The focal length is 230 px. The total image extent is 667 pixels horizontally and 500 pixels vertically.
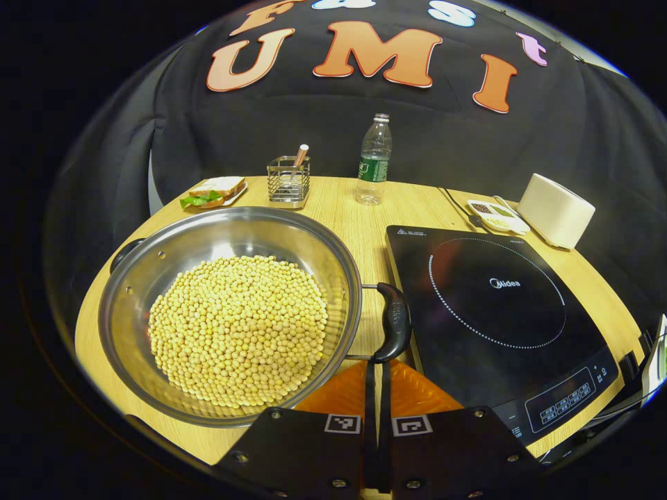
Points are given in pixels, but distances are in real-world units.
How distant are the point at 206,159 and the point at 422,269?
0.874 meters

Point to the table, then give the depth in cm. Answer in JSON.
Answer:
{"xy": [349, 208], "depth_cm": 44.3}

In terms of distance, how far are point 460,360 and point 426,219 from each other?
0.333m

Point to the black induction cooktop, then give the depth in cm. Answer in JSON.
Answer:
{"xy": [495, 305], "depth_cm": 17.3}

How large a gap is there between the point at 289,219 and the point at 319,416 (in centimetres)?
23.5

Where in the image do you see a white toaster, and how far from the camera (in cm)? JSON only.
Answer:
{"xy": [555, 210], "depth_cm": 30.9}

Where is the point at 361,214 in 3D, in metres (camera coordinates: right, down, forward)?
(0.053, -0.078, 0.420)

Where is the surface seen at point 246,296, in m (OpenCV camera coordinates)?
(-0.098, 0.058, 0.231)

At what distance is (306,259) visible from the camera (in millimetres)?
264

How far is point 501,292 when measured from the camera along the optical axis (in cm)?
18.8

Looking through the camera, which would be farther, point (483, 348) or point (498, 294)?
point (498, 294)

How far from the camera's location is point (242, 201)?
47.9 centimetres

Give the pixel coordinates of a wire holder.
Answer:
(288, 182)

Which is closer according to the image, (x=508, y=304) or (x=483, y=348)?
(x=483, y=348)

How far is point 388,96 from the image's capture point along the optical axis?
49.2 cm

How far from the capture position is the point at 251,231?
0.284 metres

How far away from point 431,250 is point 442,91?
0.590 m

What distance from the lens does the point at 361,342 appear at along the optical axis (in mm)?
202

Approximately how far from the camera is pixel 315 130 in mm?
615

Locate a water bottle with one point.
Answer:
(372,161)

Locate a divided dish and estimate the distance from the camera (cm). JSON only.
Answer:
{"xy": [496, 215], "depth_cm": 41.2}

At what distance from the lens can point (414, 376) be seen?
0.098m

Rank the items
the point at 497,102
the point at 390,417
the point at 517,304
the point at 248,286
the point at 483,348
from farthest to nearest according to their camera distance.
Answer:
the point at 497,102 > the point at 248,286 > the point at 517,304 > the point at 483,348 > the point at 390,417
